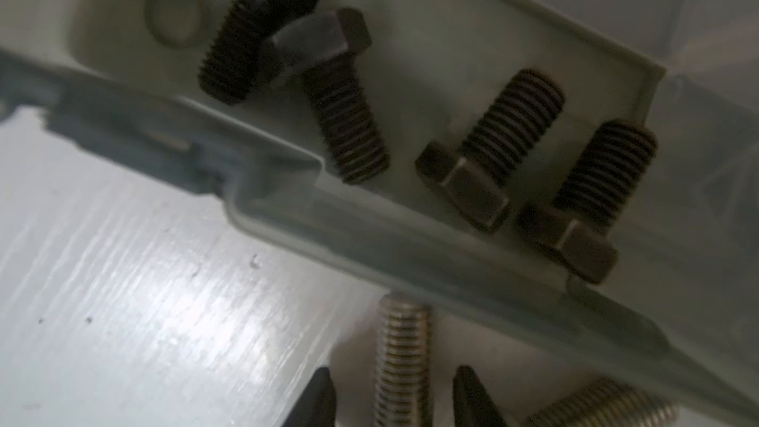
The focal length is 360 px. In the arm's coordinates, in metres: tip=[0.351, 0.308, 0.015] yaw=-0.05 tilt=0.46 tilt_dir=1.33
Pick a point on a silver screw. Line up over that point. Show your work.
Silver screw: at (404, 398)
Spot straight below the gripper: (391, 392)
Offset right in the picture ≈ 0.003 m
Offset up in the picture ≈ 0.002 m
Picture right, in the arm's axes = (cos(yaw), sin(yaw)) = (cos(-0.05), sin(-0.05)) = (0.999, -0.050)
Picture up, in the arm's axes = (-sin(yaw), cos(yaw)) = (0.050, 0.999)
Move = offset right × picture right + offset up × picture up = 0.003 × (0.999, -0.050) + 0.002 × (0.050, 0.999) = (0.003, 0.002) m
New position = tip + move = (0.351, 0.308) + (0.003, 0.002) = (0.354, 0.310) m
Length of the move = √(0.003² + 0.002²) = 0.004 m
Lined up before moving (within 0.02 m)? 0.004 < 0.02, so yes
